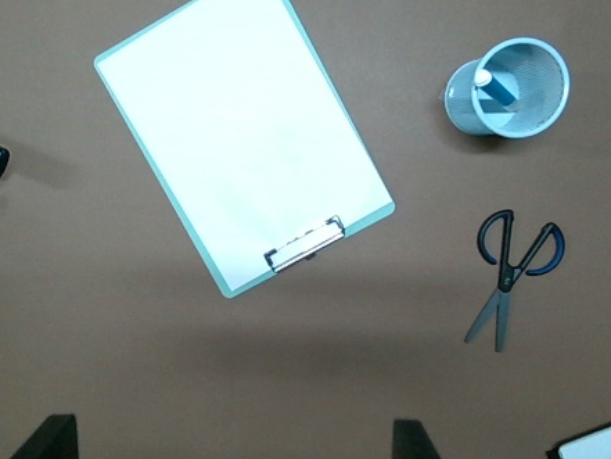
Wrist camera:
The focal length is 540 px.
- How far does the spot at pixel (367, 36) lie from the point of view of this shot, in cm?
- 59.2 centimeters
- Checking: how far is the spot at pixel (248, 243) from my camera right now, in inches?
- 24.1 inches
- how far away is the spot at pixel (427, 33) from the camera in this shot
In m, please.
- 0.593 meters
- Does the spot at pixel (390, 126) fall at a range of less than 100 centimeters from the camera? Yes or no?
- yes
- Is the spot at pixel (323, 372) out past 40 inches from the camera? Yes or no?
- no
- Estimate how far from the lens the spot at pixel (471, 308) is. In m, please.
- 0.628 meters
